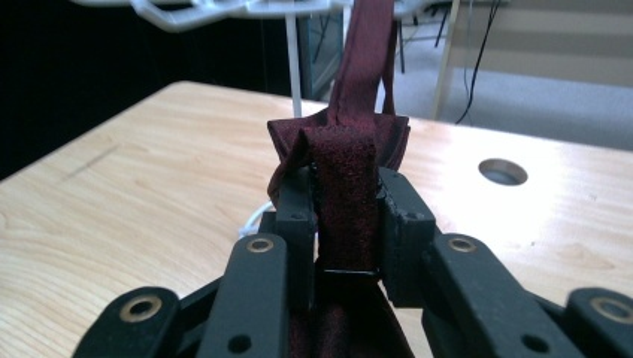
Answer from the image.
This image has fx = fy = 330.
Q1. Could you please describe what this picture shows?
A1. A black two-fingered gripper is holding a piece of dark maroon fabric above a light wood-grain table, with part of a white rack at the top of the view.

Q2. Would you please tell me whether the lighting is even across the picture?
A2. No, the upper left is very dark.

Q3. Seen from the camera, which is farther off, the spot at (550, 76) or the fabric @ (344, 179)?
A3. the spot at (550, 76)

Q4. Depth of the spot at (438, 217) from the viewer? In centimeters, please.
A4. 31.0 cm

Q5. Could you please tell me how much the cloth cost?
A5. Sorry, the photo can't tell me that.

